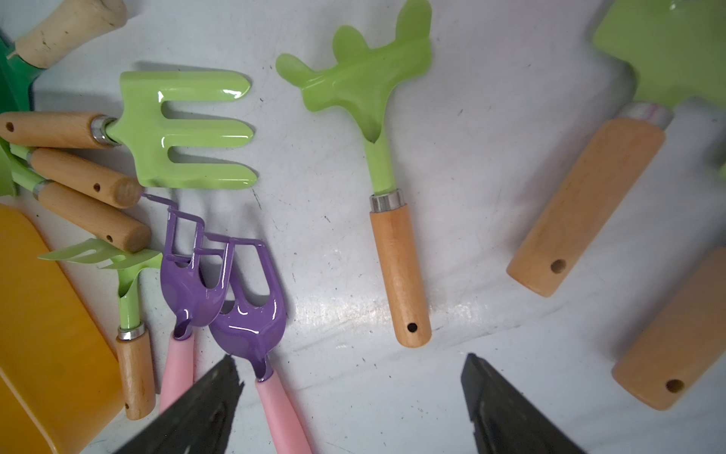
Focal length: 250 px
If a cloth were dragged sideways across the view toward the right, which would be the final one it met, the green hand fork at pixel 181,129 or the wooden handle at pixel 399,259?
the wooden handle

If a robot told to pick up whichever of the green hand fork at pixel 181,129 or the wooden handle at pixel 399,259 is on the right grabbed the wrong one, which did it grab?
the green hand fork

